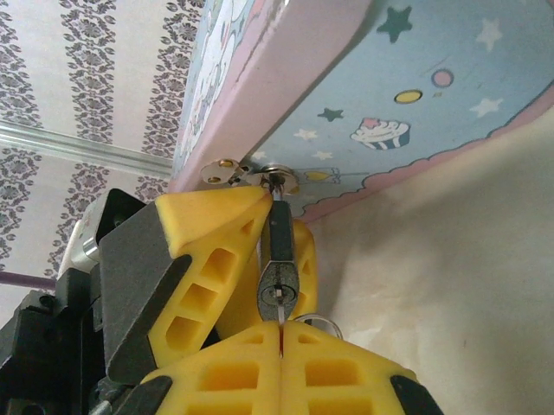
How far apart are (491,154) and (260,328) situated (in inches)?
3.18

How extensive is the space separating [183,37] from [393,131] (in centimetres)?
49.4

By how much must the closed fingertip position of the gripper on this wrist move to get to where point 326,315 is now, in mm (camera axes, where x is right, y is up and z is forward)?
(23, -13, 66)

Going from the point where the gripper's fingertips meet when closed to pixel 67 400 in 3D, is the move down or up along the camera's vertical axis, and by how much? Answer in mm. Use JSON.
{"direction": "down", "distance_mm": 23}

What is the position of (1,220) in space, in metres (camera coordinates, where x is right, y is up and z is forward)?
(-0.543, -0.017, 0.663)

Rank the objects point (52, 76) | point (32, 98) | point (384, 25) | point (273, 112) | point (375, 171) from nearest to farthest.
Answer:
1. point (384, 25)
2. point (273, 112)
3. point (375, 171)
4. point (52, 76)
5. point (32, 98)

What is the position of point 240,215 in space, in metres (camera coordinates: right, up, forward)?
(-0.012, -0.001, 0.106)

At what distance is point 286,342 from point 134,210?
0.460 ft

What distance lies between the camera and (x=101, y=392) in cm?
9.6

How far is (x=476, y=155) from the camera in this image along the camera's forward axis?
0.332 feet

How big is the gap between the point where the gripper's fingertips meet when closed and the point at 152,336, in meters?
0.035

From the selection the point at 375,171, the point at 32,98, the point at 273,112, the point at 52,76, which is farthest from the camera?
the point at 32,98

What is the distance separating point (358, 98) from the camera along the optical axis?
0.085 m

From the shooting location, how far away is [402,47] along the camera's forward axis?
2.71 inches

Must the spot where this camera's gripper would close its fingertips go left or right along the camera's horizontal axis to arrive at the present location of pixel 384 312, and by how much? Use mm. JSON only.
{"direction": "right", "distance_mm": 39}

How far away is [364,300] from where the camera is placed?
136mm

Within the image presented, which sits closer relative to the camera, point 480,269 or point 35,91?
point 480,269

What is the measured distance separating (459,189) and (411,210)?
20 mm

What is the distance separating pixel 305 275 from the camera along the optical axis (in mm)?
136

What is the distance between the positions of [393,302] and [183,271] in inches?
2.93

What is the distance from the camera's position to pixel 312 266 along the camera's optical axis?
14.1 cm

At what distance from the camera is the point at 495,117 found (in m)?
0.088

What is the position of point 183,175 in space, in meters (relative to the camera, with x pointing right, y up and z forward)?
(-0.037, 0.014, 0.134)

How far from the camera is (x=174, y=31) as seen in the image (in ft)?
1.603

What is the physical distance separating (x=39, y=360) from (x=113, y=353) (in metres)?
0.035

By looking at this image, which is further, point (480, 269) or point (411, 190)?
point (411, 190)

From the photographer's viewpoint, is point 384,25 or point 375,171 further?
point 375,171
